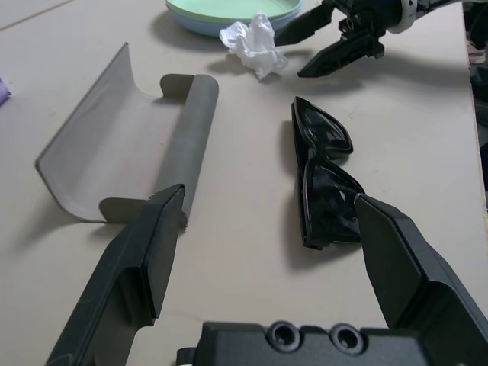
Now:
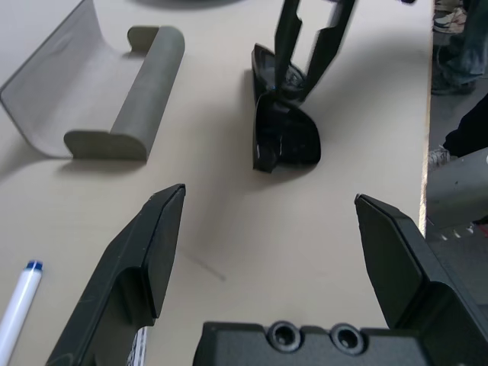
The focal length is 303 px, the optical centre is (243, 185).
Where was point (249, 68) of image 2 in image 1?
[289, 119]
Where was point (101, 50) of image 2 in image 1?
[134, 100]
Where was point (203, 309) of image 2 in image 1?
out of view
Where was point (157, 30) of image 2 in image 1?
[192, 79]
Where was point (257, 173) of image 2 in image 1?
[306, 245]
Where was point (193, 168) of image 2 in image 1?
[235, 237]
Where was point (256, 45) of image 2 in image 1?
[297, 98]
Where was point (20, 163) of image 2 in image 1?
[51, 227]
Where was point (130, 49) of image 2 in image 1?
[162, 98]
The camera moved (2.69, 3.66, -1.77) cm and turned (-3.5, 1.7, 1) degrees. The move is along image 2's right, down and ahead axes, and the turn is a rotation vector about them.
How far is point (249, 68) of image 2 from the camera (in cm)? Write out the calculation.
Match in image 1: (289, 119)
Lens distortion: small
Corrected for the turn = (289, 119) rotated by (3.5, -1.7, -1) degrees = (279, 99)
Shift in y = 99 - 68 = 31 px
Pixels from centre = 99 - 185 = -86 px
Depth = (focal length * move down - pixels from centre * move ahead) / shift = (303 * 3.66 - (-86) * (-1.77)) / 31 = (1108.98 - 152.22) / 31 = 956.76 / 31 = 30.9 cm
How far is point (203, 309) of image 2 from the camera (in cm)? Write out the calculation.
Match in image 1: out of view, so can't triangulate
Estimated depth: about 16.6 cm
